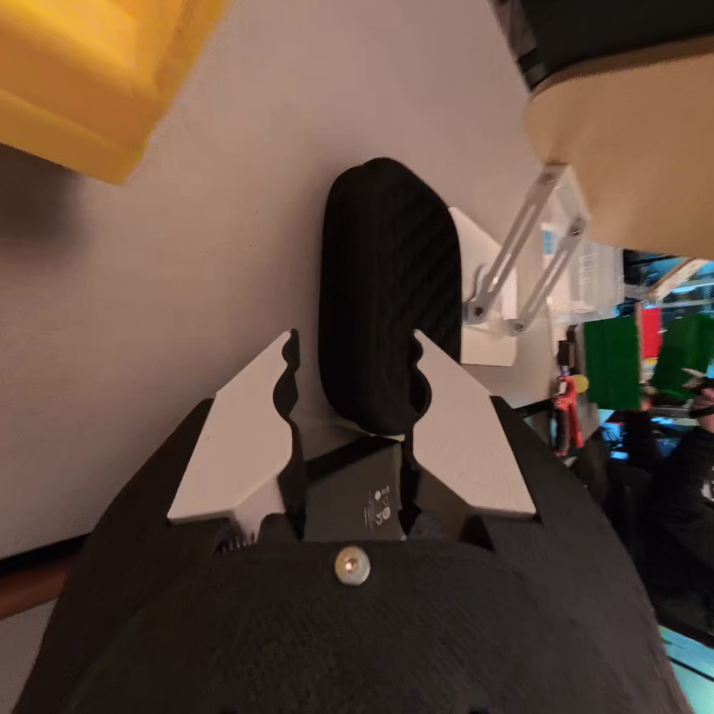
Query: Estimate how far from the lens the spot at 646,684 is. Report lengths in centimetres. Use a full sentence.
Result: The estimated depth of the spot at 646,684 from the camera is 4.1 cm.
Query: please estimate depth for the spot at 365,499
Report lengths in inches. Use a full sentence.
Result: From the viewpoint of this photo, the spot at 365,499 is 7.1 in away.
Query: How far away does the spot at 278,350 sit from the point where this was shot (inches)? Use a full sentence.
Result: The spot at 278,350 lies at roughly 4.5 in from the camera.
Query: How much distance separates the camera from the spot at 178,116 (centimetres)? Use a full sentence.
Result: In camera coordinates, the spot at 178,116 has a depth of 13.7 cm.
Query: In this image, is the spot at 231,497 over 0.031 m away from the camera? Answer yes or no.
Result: Yes
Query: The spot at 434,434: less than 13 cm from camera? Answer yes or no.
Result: Yes
